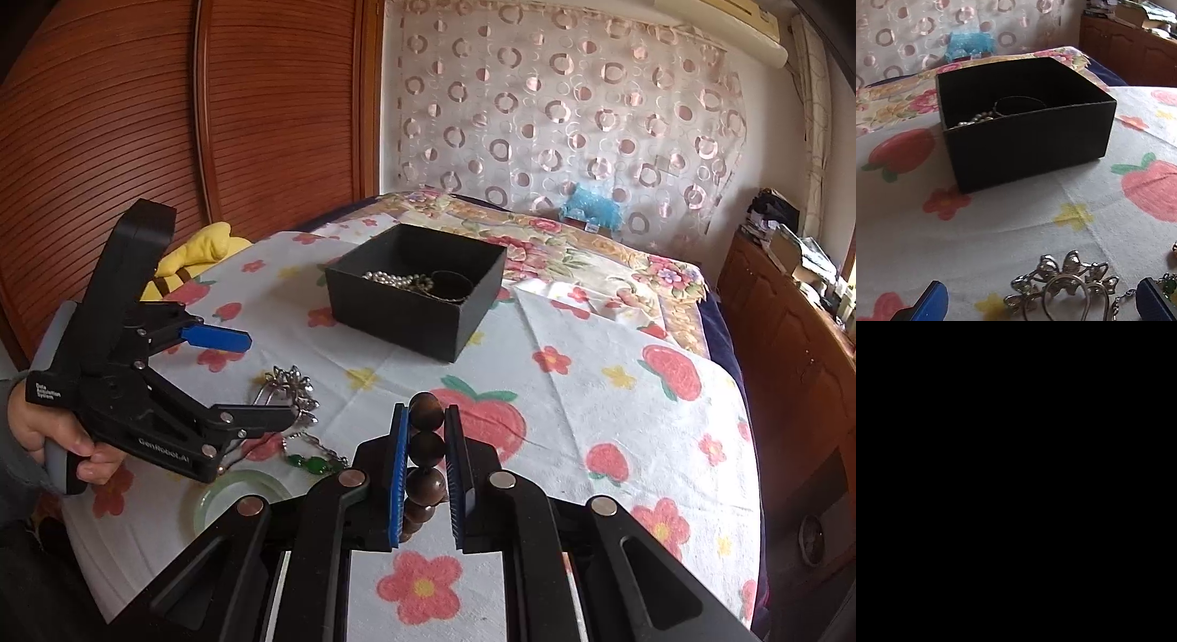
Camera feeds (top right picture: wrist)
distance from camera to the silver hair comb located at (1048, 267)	4.7 inches
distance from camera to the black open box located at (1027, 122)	6.4 inches
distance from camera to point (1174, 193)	7.0 inches
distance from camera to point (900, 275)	5.3 inches
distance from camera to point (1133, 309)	4.3 inches
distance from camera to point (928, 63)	72.4 inches
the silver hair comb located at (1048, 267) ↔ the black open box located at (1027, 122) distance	3.6 inches
